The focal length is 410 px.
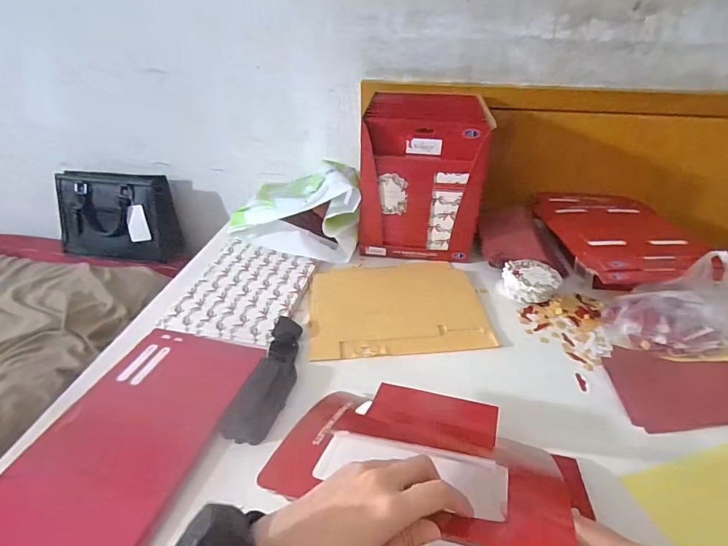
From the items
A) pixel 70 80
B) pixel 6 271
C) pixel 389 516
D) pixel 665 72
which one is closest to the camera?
pixel 389 516

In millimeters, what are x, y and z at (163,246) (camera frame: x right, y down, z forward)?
(-489, -66, 1008)

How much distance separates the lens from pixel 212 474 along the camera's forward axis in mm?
429

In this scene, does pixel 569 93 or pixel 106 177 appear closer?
pixel 569 93

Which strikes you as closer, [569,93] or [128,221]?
[569,93]

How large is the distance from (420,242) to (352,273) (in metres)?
0.135

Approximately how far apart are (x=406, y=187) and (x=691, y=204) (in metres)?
0.642

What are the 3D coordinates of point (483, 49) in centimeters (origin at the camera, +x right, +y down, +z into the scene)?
(22.8, -42.6, 78.8)

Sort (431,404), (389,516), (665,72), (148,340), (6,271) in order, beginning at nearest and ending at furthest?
(389,516)
(431,404)
(148,340)
(665,72)
(6,271)

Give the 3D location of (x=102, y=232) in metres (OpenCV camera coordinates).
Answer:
(-0.621, -0.096, 0.982)

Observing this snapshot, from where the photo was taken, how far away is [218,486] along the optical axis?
1.386 ft

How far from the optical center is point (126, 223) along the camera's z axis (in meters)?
0.984

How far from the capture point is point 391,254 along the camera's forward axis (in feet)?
2.458

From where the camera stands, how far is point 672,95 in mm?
776

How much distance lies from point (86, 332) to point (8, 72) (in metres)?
0.797

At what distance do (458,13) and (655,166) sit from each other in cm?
49.9

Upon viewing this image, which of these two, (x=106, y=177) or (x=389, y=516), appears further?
(x=106, y=177)

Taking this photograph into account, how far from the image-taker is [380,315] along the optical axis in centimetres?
62.2

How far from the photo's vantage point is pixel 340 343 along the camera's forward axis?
0.572 meters

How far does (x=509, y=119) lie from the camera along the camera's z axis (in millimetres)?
812

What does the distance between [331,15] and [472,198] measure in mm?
466

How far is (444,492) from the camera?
272 mm

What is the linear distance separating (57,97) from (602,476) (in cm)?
138.7
